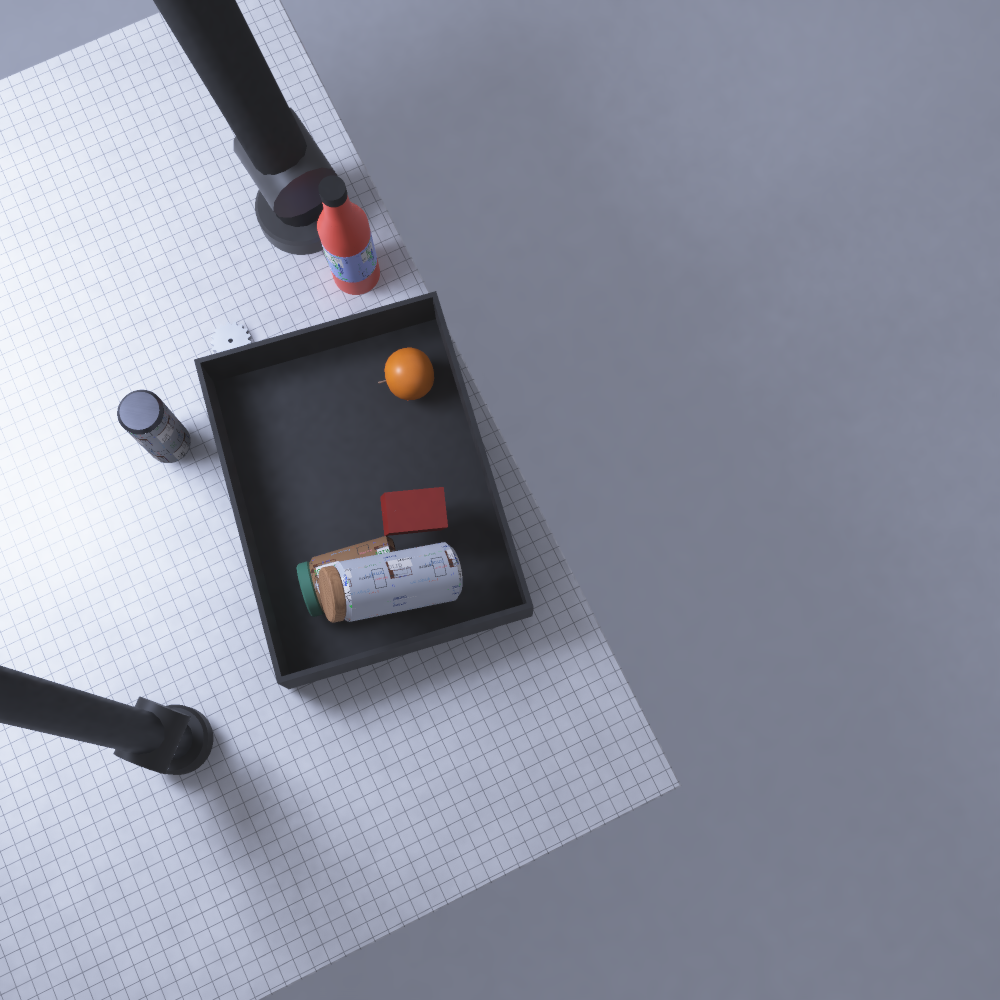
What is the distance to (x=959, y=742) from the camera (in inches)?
88.28

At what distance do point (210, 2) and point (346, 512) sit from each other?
0.619m

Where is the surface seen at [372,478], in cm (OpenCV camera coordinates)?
(-15.5, -2.6, 156.2)

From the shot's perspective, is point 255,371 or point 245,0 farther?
point 245,0

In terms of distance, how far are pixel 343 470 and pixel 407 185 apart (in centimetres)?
109.6

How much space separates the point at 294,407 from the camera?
1584 millimetres

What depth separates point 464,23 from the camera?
2.577 m

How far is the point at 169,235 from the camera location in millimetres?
1641

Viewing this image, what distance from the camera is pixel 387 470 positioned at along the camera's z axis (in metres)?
1.564

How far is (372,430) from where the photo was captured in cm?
157.6

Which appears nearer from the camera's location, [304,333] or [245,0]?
[304,333]

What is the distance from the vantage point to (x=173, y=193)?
1.655 meters

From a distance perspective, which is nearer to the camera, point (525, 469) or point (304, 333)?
point (304, 333)

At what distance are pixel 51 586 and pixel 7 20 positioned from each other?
5.145 feet

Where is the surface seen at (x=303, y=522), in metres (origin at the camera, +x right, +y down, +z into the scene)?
(-0.238, 0.027, 1.550)

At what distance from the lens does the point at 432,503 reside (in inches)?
57.24

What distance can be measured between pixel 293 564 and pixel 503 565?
0.252 m

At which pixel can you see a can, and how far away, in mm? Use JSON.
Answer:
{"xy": [153, 426], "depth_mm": 1445}

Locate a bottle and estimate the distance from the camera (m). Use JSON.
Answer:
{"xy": [346, 239], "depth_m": 1.474}
